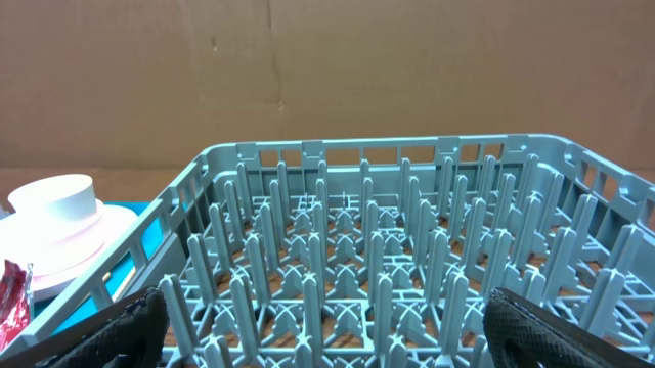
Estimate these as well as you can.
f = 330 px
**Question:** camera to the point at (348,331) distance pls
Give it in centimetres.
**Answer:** About 29.3 centimetres.

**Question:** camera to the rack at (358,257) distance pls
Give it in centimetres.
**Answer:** About 37.5 centimetres.

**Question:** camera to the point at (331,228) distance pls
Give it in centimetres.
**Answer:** About 44.9 centimetres.

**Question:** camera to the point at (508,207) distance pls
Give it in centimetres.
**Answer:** About 39.8 centimetres.

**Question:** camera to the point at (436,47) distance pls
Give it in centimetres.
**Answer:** About 52.0 centimetres.

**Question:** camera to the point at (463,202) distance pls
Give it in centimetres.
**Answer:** About 38.9 centimetres.

